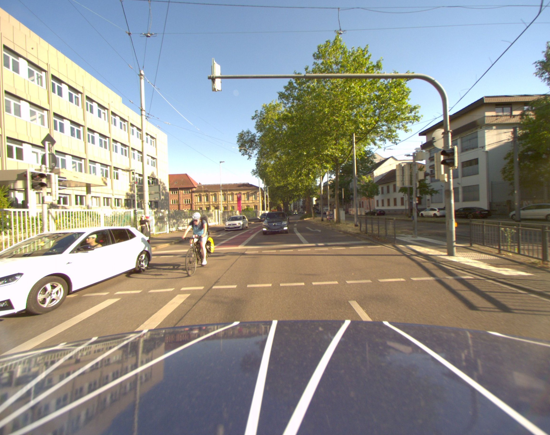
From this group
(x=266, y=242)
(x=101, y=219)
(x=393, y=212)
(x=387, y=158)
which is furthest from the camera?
(x=387, y=158)

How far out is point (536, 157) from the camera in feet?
76.4

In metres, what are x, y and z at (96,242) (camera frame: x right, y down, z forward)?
(-4.25, 0.60, 5.13)

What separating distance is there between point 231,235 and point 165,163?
4553cm

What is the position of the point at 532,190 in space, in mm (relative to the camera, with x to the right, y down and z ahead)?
(28983, -3072, 24173)

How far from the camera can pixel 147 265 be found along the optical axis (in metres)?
6.59

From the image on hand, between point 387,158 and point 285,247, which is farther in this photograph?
point 387,158

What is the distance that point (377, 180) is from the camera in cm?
5890

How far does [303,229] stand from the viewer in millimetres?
18246

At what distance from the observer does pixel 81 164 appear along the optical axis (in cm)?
3014

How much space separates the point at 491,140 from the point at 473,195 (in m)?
7.50

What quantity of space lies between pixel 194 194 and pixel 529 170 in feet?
259

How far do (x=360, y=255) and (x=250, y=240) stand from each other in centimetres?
727

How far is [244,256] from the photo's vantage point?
8.38 m

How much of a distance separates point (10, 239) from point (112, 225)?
12.9 feet

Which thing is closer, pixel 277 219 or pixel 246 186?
pixel 277 219

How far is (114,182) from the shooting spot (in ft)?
117

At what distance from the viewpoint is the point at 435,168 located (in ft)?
21.3

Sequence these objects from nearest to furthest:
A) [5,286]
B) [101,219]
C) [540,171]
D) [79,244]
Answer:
1. [5,286]
2. [79,244]
3. [101,219]
4. [540,171]

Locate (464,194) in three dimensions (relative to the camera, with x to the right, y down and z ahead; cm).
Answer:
(2852, -348, 3246)

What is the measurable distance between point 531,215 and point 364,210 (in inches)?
1352

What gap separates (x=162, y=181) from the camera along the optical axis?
167ft

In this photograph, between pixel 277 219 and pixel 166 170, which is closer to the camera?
pixel 277 219
